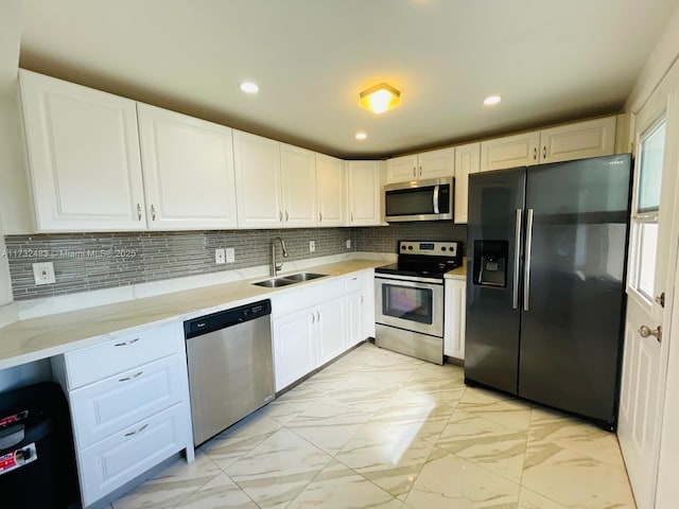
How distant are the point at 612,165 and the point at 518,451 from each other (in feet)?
5.96

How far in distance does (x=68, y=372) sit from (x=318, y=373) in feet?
6.15

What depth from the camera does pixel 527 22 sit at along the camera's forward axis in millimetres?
1246

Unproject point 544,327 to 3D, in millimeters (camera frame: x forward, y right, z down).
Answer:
(2006, 1432, 507)

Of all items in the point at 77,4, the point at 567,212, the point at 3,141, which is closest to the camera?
the point at 77,4

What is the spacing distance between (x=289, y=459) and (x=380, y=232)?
2.70 metres

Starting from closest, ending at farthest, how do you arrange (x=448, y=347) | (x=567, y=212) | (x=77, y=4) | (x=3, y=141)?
(x=77, y=4)
(x=3, y=141)
(x=567, y=212)
(x=448, y=347)

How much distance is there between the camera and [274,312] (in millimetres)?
2148

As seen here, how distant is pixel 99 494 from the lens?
136cm

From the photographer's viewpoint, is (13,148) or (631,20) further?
(13,148)

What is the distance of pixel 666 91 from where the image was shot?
50.3 inches

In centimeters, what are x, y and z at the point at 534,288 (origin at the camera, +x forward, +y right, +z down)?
(203, 137, 24)

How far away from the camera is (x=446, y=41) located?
1366 mm

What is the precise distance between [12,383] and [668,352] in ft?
9.98

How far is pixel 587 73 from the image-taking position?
5.52ft

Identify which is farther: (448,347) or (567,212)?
(448,347)

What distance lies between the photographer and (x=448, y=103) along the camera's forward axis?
2.05 m

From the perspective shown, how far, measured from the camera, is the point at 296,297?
7.67 feet

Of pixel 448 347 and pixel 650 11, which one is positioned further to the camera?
pixel 448 347

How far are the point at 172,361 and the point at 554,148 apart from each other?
3131mm

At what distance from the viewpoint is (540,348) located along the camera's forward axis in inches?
80.2

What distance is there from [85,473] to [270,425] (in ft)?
3.25

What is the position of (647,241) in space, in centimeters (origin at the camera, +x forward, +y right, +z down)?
(153, 164, -7)
